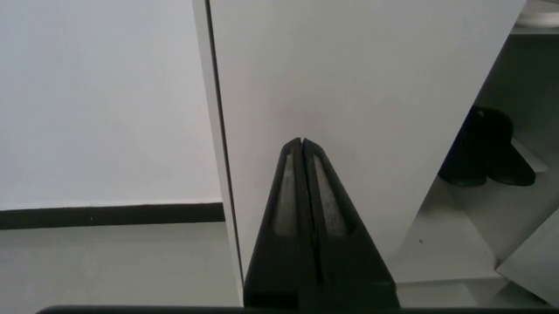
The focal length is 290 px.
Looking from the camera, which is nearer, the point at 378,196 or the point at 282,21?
the point at 282,21

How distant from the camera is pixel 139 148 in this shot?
24.15 inches

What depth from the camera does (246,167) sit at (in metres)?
0.29

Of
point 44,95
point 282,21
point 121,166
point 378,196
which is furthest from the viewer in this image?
point 121,166

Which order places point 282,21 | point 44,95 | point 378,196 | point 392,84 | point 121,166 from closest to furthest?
point 282,21 < point 392,84 < point 378,196 < point 44,95 < point 121,166

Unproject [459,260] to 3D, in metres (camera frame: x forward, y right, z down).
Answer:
(0.563, 0.362, 0.199)

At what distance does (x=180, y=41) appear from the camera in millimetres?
479

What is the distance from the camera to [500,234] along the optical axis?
544 millimetres

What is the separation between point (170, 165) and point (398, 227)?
0.49 metres

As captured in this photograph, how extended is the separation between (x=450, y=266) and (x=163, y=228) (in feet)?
2.20

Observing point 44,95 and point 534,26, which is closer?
point 534,26

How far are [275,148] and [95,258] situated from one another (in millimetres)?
662

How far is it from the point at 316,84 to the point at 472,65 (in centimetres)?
14.1

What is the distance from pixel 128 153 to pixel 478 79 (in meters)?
0.62

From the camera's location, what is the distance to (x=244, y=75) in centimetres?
22.9

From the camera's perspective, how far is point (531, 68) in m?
0.47

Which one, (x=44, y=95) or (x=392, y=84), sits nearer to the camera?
(x=392, y=84)

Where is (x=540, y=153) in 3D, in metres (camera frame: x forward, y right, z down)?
(0.463, 0.429, -0.012)

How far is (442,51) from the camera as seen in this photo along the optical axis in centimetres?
23.9

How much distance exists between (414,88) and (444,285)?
579mm

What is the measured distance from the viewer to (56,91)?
52.0 centimetres

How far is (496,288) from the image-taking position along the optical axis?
0.57 m

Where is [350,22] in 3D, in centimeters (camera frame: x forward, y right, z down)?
(21.5, 5.5, -10.5)
